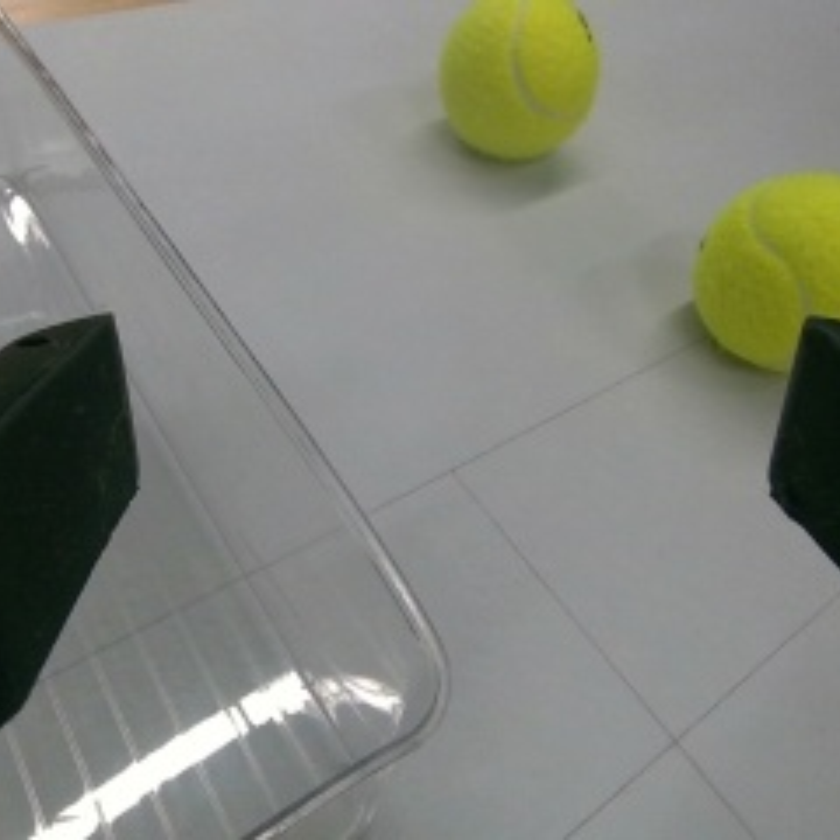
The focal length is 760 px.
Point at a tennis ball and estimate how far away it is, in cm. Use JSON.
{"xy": [523, 64], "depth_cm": 28.9}
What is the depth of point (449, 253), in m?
0.287
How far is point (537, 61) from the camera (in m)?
0.289
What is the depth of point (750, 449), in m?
0.248
